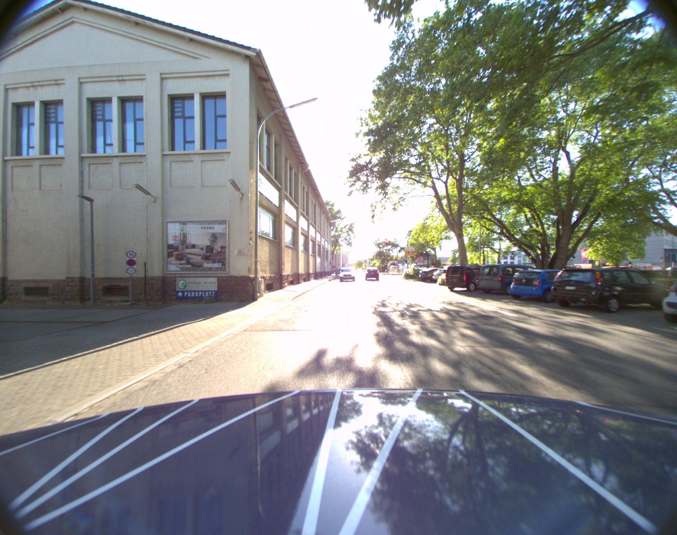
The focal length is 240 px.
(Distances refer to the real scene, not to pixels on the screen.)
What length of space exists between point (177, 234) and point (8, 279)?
902 centimetres

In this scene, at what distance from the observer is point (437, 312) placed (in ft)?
29.0

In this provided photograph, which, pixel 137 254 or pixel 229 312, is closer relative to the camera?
pixel 229 312

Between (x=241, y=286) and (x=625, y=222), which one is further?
(x=625, y=222)

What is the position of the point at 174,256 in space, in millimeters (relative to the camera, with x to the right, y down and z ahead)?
(-7768, -650, 11138)

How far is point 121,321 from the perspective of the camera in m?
8.23

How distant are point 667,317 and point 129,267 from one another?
19.2 meters

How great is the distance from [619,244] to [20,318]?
6555 cm

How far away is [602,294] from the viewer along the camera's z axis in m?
8.03

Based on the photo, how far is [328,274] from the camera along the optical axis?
45743 millimetres

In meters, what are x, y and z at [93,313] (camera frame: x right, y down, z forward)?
(-10.06, 1.76, 9.72)

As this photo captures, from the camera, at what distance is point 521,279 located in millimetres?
11318

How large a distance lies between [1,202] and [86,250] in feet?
16.1

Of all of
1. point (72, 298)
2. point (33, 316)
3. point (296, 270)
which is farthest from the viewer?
point (296, 270)

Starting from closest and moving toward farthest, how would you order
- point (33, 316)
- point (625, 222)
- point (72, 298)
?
point (33, 316)
point (72, 298)
point (625, 222)

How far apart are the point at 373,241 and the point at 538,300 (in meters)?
62.9

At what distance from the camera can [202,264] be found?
1103cm

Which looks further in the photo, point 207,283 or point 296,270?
point 296,270

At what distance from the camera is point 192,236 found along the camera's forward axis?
36.3ft

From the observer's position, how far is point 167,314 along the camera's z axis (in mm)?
9288

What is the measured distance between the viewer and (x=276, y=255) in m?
15.2

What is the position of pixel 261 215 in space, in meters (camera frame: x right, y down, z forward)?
(-4.39, -3.07, 13.30)

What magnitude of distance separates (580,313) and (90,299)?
20.4m
